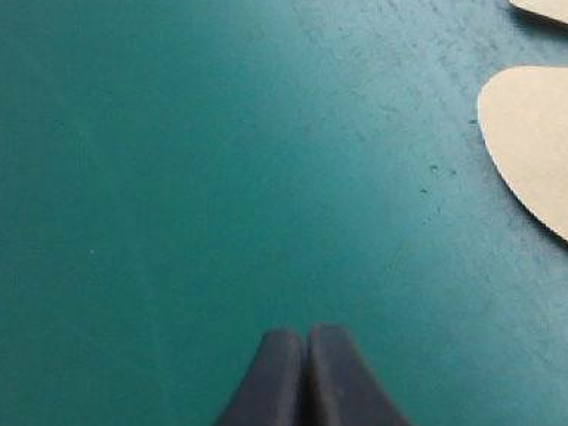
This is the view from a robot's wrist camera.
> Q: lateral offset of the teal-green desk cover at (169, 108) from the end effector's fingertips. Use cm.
7.8 cm left
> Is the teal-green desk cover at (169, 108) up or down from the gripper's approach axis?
Down
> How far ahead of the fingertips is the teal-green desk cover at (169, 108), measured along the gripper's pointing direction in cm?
Around 35.0 cm
